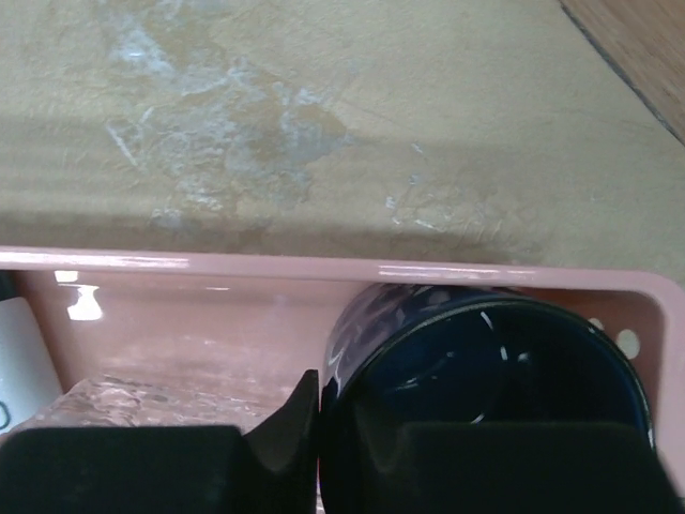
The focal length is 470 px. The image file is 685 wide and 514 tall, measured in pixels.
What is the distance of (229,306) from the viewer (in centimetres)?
19.7

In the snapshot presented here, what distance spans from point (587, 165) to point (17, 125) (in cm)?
24.1

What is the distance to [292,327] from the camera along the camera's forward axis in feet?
0.66

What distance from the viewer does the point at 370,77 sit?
0.20 meters

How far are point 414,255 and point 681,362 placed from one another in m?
0.10

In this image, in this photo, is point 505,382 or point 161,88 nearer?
point 505,382

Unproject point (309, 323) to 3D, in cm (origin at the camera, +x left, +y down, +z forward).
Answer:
(1.4, 2.9, 20.0)

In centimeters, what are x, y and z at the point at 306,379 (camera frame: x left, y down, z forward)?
(1.0, 3.4, 12.9)

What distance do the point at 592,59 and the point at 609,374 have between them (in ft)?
0.47

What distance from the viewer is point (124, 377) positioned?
0.645ft

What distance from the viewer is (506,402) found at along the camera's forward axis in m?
0.15

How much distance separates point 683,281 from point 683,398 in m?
0.11

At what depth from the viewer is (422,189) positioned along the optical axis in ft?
0.66

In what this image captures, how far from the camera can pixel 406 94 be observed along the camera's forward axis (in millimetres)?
197

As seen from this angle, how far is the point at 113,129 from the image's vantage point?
0.625ft

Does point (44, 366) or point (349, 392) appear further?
point (44, 366)

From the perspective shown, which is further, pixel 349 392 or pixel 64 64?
pixel 64 64
